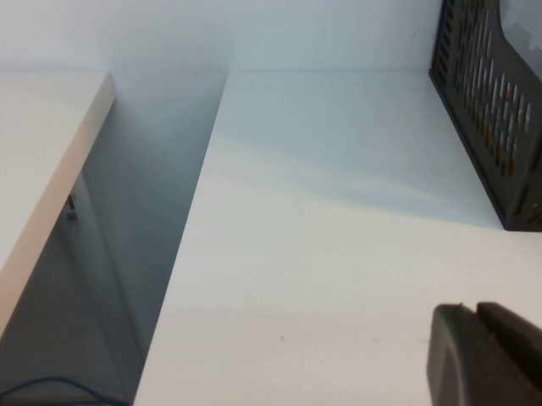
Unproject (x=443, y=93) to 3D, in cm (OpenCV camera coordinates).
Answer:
(17.8, -11.9, 52.3)

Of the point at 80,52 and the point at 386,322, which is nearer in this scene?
the point at 386,322

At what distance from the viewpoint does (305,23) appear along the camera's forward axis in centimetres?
55.0

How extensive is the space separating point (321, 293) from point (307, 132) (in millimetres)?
202

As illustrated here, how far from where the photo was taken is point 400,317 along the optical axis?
0.31 meters

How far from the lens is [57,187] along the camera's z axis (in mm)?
447

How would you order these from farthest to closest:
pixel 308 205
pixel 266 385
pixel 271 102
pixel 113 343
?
1. pixel 113 343
2. pixel 271 102
3. pixel 308 205
4. pixel 266 385

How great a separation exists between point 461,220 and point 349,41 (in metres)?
0.27

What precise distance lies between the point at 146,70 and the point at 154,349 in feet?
1.26

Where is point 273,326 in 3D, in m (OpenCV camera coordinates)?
(0.003, 0.070, 0.306)

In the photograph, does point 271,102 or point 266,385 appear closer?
point 266,385

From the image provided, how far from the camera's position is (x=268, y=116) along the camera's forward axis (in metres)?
0.51

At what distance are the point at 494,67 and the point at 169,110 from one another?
1.205ft

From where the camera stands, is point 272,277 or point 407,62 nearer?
point 272,277

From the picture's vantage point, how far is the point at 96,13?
54.6cm

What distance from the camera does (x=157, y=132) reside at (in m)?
0.64

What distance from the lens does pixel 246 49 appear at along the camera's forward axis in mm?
570

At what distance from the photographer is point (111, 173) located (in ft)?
2.24

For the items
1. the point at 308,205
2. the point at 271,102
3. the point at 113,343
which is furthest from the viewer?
the point at 113,343

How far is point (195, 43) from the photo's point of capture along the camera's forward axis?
565 mm

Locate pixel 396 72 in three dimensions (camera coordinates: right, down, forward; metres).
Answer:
(0.145, -0.155, 0.578)

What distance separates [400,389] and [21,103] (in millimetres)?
468

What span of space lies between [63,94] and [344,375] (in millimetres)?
432
